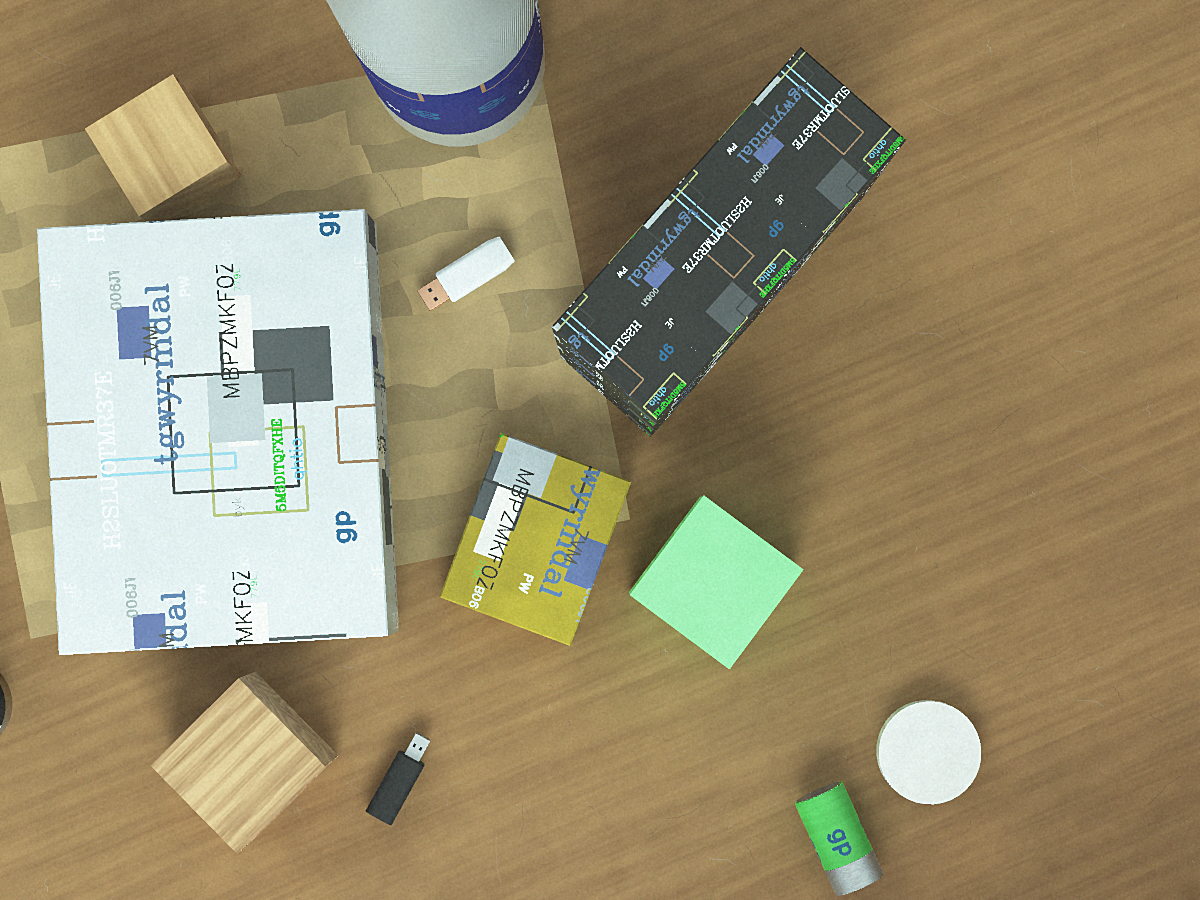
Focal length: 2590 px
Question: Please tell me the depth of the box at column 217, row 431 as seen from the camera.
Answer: 1.24 meters

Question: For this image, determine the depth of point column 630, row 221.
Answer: 1.30 meters

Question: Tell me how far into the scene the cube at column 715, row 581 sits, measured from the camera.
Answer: 1.24 meters

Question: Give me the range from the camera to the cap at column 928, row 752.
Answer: 1.28 meters

